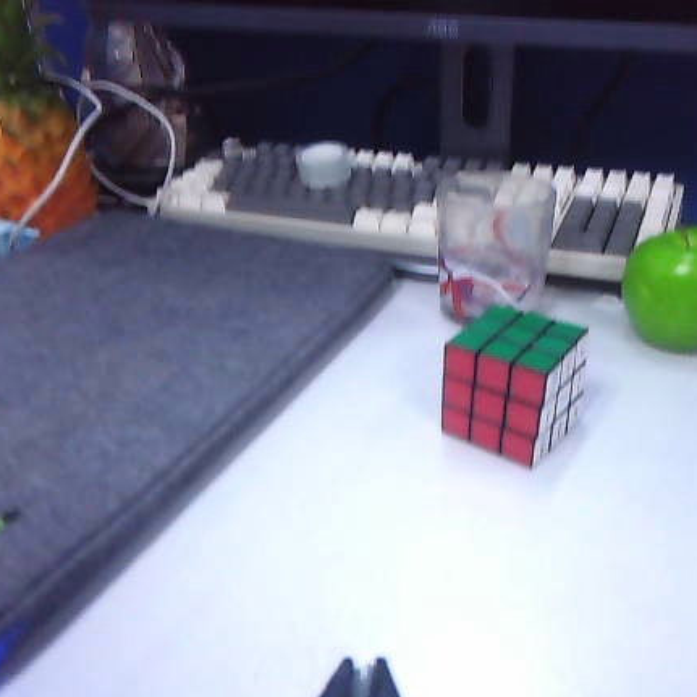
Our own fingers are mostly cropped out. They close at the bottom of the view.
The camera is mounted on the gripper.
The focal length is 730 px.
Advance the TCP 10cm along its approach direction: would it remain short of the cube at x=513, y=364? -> yes
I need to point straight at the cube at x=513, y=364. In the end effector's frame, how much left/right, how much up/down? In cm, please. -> The gripper should go 4.3cm to the right and 9.2cm down.
